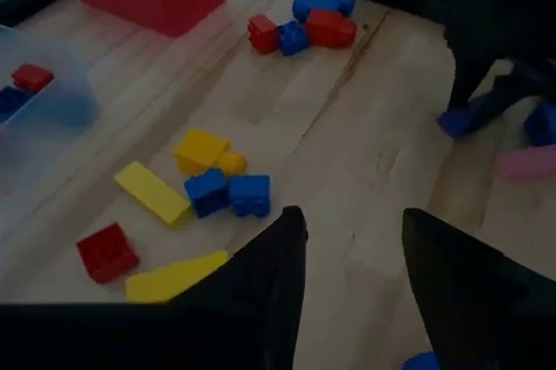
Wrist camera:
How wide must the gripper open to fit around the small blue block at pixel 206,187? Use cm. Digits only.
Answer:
3.1
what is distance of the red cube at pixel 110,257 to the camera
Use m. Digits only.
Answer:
0.279
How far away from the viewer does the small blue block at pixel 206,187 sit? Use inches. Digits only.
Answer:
12.0
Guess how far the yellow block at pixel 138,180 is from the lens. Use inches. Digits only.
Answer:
12.8
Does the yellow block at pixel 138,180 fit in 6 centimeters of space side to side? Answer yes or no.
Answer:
yes
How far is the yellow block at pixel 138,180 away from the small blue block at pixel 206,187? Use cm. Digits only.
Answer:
6.8
